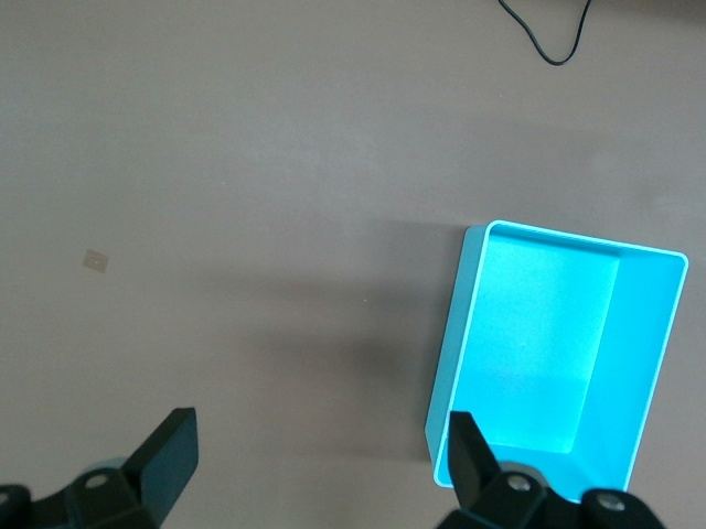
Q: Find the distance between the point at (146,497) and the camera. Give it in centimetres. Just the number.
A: 11.4
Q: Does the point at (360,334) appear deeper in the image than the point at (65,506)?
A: Yes
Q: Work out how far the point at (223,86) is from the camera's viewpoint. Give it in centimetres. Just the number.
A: 52.5
